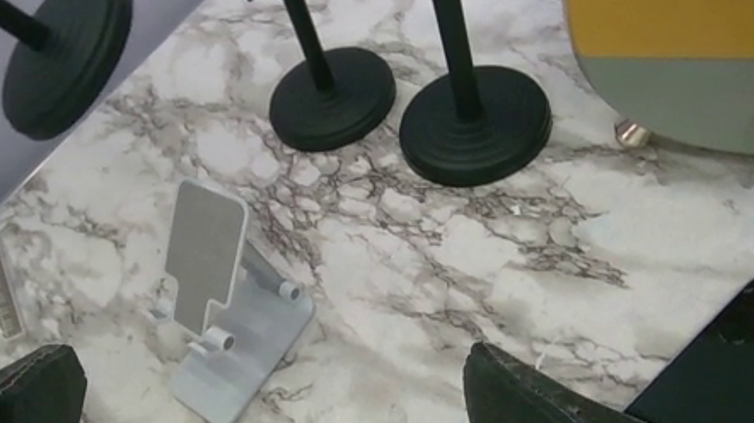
Question: Which direction, left or right, do you sweep the phone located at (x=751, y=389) to get it closer to the gripper, as the camera sees it?
A. right B. left
Answer: B.

Question: Shifting the gripper to the camera's left: is that moving closer to the phone?
A. no B. yes
Answer: A.

